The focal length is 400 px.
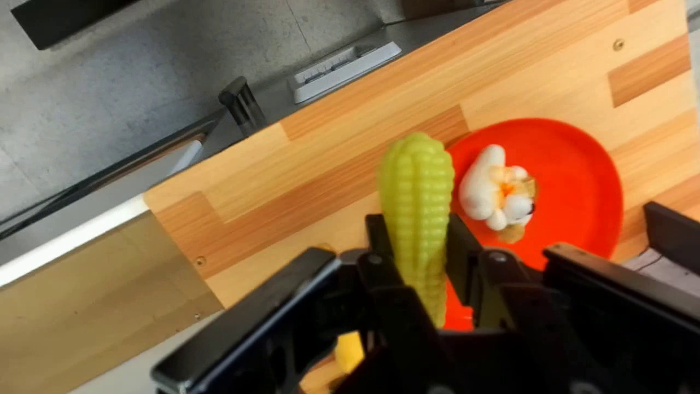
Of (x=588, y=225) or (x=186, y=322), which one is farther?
(x=186, y=322)

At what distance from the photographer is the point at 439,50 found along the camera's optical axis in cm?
27.0

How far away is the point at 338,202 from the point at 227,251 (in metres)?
0.089

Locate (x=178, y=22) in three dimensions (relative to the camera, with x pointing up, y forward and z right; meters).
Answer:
(0.310, 0.709, -0.303)

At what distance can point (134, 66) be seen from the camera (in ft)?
2.367

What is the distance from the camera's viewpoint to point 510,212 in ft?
0.882

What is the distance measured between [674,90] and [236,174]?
1.104 feet

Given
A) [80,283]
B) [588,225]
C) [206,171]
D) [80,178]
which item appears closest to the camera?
[206,171]

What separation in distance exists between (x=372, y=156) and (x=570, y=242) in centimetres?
17.6

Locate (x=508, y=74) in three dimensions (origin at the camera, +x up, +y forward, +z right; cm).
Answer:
(8.7, 28.3, 11.2)

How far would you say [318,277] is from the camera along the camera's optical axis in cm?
11.5

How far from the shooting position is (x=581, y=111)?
30.2 centimetres

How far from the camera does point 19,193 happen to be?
76.8 cm

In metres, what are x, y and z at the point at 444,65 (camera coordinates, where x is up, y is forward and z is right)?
(0.090, 0.273, 0.065)

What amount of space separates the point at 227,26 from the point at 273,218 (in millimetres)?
566

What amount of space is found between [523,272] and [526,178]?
0.168 m

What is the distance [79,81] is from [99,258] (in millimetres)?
495

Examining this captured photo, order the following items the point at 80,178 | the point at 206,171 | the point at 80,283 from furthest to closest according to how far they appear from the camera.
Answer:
the point at 80,178
the point at 80,283
the point at 206,171

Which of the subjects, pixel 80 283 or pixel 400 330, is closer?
pixel 400 330

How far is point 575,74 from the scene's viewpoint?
29.2cm

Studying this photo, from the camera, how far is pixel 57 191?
77.6 centimetres

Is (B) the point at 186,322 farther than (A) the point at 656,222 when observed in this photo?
Yes

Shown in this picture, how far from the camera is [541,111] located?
29.6 cm
